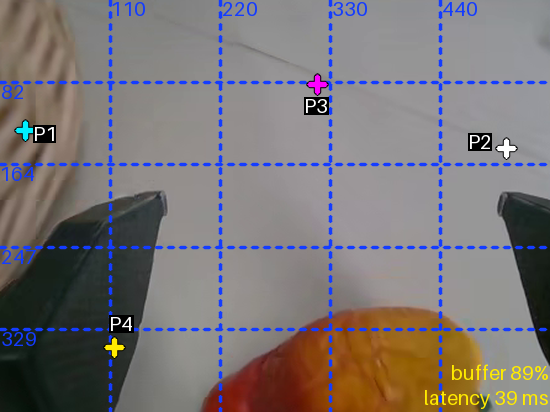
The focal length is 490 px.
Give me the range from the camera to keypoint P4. 0.078 m
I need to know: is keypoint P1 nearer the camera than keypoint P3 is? Yes
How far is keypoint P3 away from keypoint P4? 0.169 m
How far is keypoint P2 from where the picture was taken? 0.203 m
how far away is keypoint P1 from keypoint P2 0.181 m
